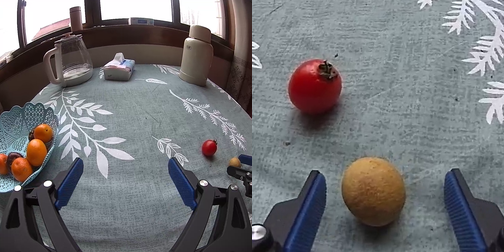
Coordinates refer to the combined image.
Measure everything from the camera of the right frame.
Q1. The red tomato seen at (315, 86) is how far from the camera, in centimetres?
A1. 14.2 centimetres

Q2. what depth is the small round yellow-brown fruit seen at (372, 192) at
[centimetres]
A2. 10.6 centimetres

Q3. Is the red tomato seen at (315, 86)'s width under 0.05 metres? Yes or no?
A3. yes

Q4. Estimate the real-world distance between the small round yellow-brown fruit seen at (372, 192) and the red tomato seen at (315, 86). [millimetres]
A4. 63 millimetres

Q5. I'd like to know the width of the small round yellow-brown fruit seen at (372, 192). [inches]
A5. 1.0 inches

